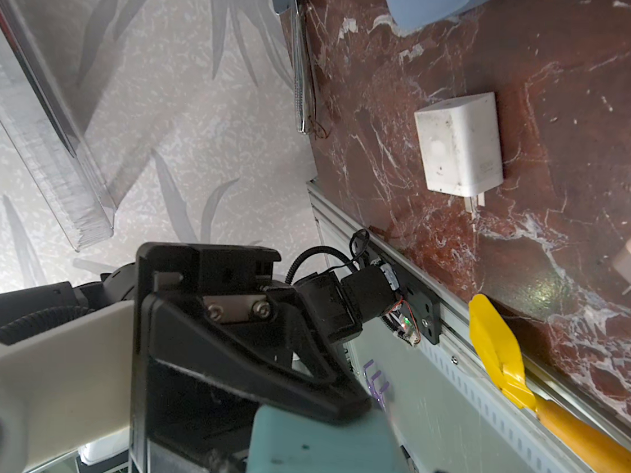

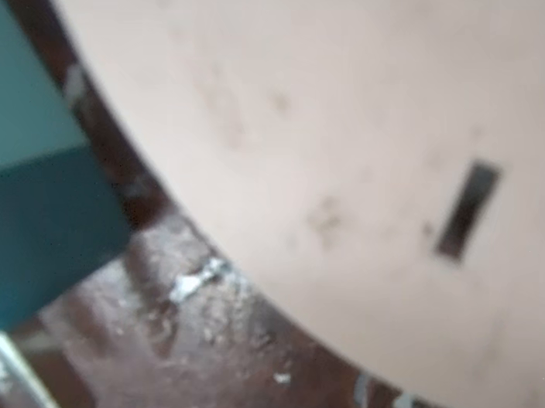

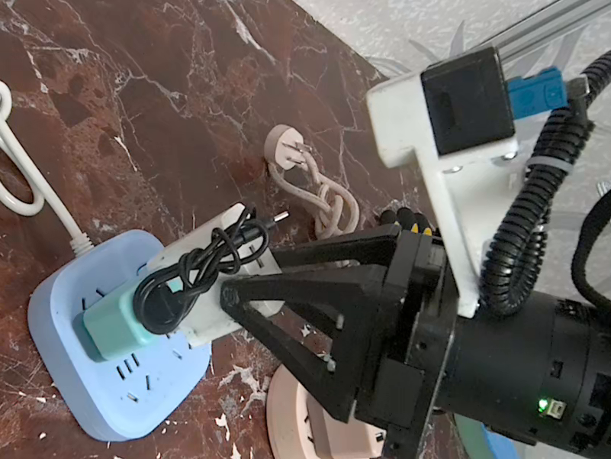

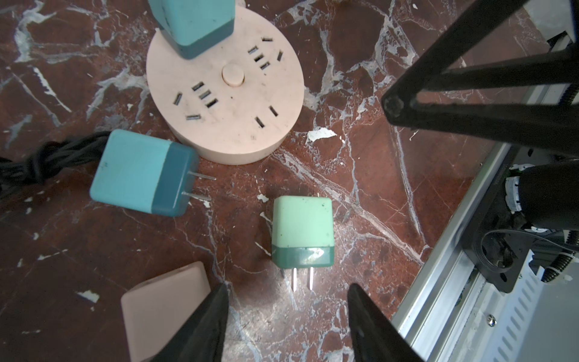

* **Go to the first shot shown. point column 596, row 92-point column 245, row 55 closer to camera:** Point column 596, row 92
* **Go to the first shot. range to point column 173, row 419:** 146 millimeters
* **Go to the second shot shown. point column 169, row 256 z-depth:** 81 millimeters
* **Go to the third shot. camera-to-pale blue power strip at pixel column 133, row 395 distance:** 259 millimeters
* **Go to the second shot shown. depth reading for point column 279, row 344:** 81 millimeters
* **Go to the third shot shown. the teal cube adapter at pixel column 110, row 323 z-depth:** 224 millimeters
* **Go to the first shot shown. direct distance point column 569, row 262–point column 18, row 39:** 617 millimeters
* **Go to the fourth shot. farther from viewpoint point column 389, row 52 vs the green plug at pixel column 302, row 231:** Point column 389, row 52
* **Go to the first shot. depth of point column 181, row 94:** 642 millimeters
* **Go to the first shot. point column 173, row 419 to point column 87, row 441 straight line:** 30 millimeters
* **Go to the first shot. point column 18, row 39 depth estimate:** 482 millimeters
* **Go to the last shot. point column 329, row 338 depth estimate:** 158 millimeters
